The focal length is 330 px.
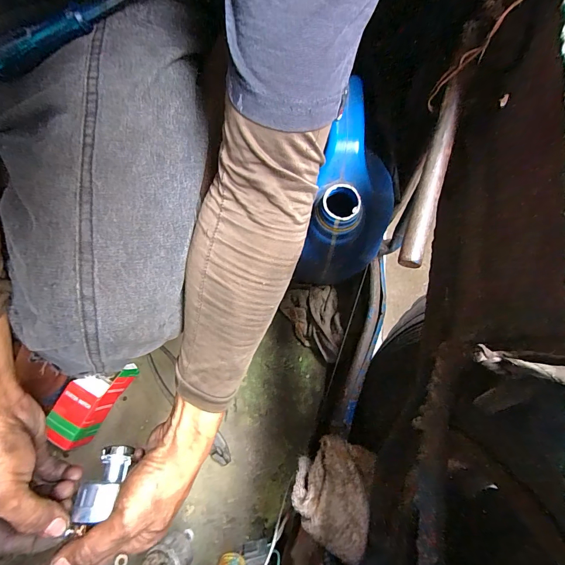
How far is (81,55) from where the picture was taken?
0.28 meters

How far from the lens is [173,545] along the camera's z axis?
42.2cm

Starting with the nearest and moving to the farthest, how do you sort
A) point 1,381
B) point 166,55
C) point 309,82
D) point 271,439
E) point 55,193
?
point 309,82, point 55,193, point 1,381, point 166,55, point 271,439

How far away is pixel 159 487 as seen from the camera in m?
0.28

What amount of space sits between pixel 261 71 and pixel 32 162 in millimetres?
201

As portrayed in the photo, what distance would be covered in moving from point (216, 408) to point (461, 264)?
23.7cm

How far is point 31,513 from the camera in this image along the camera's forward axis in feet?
0.84

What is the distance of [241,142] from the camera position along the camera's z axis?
22.7 cm

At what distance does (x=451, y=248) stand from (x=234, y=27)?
220 millimetres

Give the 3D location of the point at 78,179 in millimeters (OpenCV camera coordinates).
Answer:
(-149, -75, 241)

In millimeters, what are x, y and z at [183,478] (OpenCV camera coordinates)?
(-86, 170, 287)

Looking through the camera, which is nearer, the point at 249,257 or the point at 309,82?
the point at 309,82

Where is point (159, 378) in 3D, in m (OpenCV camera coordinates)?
(-0.236, 0.183, 0.636)

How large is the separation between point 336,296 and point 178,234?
15.20 inches

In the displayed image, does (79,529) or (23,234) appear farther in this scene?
(79,529)

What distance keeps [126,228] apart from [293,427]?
48.5 centimetres

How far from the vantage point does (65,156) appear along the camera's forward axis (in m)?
0.25

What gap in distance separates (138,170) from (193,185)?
0.161ft

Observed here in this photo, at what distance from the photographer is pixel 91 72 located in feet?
0.89

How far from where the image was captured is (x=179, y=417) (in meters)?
0.30

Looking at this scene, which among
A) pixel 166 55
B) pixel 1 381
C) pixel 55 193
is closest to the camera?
pixel 55 193

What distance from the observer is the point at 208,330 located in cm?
27.9
